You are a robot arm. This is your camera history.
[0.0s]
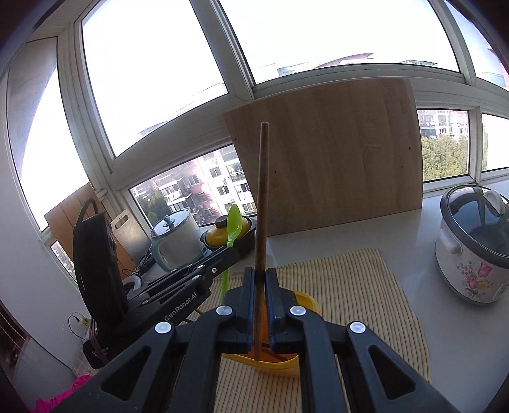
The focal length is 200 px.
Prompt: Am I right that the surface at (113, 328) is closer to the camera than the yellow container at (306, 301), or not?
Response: yep

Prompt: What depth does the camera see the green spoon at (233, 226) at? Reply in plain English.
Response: As far as I can tell, the green spoon at (233, 226) is 8.4 inches from the camera.

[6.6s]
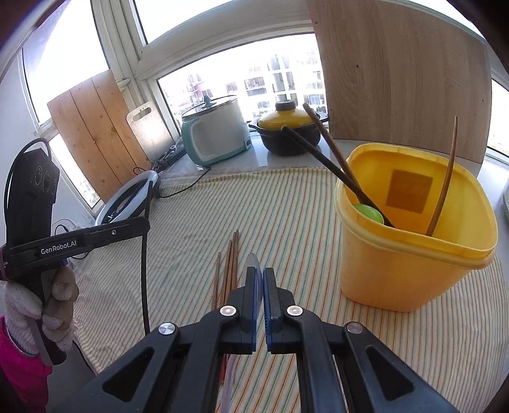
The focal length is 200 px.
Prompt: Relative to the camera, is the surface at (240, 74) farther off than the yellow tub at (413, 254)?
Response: yep

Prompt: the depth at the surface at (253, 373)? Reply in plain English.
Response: Seen from the camera, the surface at (253, 373) lies at a depth of 6.2 inches.

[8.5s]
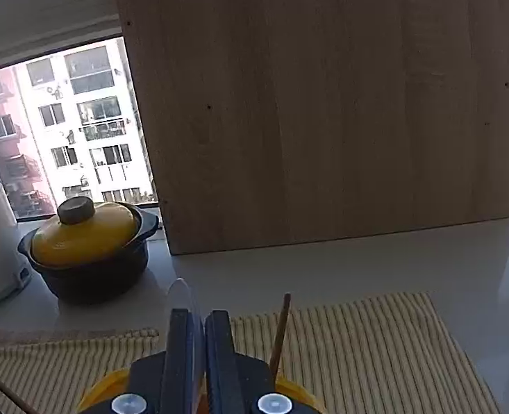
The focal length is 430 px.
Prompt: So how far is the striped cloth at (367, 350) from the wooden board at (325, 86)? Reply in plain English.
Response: The striped cloth at (367, 350) and the wooden board at (325, 86) are 12.1 inches apart.

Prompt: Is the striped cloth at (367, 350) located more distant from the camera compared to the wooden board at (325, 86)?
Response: nope

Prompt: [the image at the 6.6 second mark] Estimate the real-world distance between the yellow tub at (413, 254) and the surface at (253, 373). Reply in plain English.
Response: The direct distance between the yellow tub at (413, 254) and the surface at (253, 373) works out to 7.3 inches.

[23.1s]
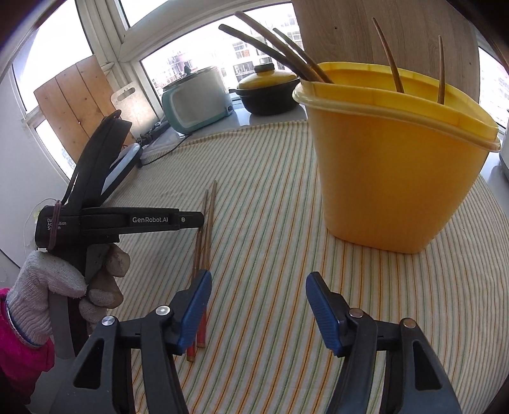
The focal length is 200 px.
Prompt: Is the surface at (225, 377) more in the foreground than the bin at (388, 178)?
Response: nope

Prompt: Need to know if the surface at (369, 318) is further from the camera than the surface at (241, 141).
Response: nope

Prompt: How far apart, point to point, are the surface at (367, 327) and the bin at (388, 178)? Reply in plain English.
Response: The estimated distance from the bin at (388, 178) to the surface at (367, 327) is 3.2 inches.

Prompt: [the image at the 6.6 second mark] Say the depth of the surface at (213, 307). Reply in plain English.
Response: The z-distance from the camera to the surface at (213, 307) is 8.7 inches.

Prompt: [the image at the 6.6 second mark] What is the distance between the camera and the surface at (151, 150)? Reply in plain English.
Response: The depth at the surface at (151, 150) is 24.0 inches.

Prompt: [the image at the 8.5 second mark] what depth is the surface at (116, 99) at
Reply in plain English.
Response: The distance between the camera and the surface at (116, 99) comes out to 24.0 inches.

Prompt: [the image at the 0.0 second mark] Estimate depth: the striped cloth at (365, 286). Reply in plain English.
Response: The striped cloth at (365, 286) has a depth from the camera of 13.6 inches.

